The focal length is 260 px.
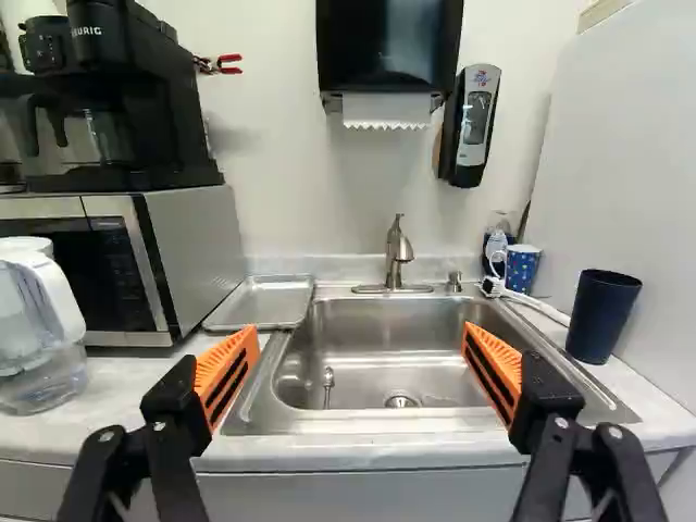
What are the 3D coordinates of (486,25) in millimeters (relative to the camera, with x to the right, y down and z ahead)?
(342, -653, 672)

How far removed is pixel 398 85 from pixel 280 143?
0.39 meters

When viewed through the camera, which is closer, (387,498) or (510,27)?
(387,498)

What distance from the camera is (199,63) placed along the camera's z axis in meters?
0.62

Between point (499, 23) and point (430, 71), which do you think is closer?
point (430, 71)

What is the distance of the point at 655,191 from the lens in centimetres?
44.0

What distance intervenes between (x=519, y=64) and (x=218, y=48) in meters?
0.82

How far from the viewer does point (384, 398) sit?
692mm

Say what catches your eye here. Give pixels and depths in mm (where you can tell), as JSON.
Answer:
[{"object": "faucet", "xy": [399, 256]}, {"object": "microwave", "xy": [190, 245], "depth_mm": 558}, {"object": "taller dark blue cup", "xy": [600, 315], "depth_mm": 459}, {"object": "small patterned cup", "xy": [521, 273], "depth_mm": 745}, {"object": "counter", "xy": [121, 393], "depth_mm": 440}, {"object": "metal tray", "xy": [262, 301], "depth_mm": 763}]

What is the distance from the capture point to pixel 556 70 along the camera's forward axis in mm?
677

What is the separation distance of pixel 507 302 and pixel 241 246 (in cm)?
83.5

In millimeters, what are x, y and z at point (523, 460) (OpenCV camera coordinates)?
(234, 268, 361)

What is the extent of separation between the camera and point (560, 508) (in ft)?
0.25

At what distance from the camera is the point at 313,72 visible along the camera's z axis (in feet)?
2.32

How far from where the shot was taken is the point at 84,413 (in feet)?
1.30

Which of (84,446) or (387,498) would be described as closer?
(84,446)

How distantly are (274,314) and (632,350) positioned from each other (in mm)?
768

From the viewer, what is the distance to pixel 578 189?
0.62 m
